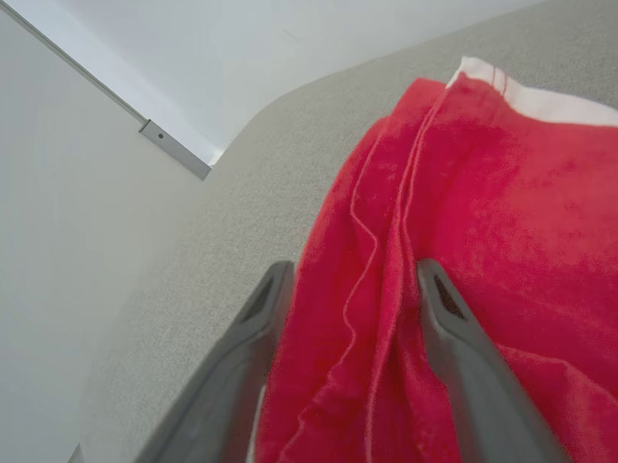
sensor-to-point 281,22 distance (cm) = 61
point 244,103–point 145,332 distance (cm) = 56
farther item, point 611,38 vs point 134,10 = point 134,10
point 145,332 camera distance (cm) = 42
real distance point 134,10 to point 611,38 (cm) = 76
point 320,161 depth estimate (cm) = 33
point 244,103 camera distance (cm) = 83
